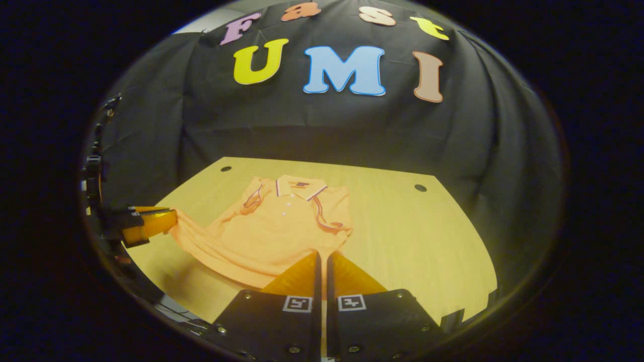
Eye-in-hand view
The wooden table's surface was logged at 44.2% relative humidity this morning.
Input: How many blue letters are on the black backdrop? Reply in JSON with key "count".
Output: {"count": 1}
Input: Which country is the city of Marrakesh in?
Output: Marrakesh is in Morocco.
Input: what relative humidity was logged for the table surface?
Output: 44.2% relative humidity
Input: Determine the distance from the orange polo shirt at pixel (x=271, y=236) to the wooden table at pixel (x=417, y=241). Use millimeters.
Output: 347
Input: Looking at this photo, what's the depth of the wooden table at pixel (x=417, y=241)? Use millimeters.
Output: 321
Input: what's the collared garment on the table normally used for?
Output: wearing on the upper body
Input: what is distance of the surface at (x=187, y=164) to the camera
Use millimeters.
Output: 659
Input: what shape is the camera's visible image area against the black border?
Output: It's roughly circular, cut off at the top and bottom.
